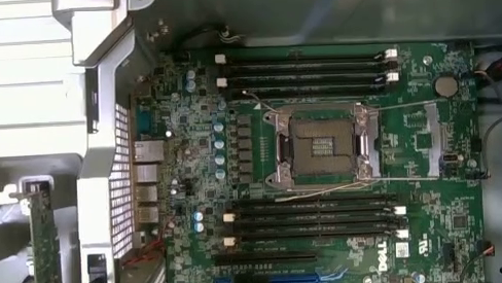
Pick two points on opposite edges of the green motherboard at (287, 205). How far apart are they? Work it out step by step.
Physical size ~ 28.5 cm
Opposite edges: (160, 209), (480, 200)
Apparent size = sqrt((480 - 160)**2 + (209 - 200)**2) = 320 px
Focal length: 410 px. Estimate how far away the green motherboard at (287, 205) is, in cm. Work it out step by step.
Distance = focal length * physical size / apparent size = 410 * 28.5 / 320 = 36.5 cm
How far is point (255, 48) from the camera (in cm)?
36.1
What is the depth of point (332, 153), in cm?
35.8
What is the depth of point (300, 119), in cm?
35.8
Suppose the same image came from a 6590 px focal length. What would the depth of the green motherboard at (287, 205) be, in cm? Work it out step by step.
Distance = focal length * physical size / apparent size = 6590 * 28.5 / 320 = 586.9 cm
